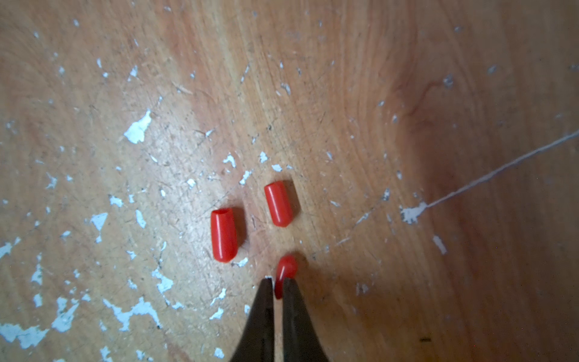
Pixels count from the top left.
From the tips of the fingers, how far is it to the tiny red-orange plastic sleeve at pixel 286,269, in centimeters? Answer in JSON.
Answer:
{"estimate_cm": 1.0}
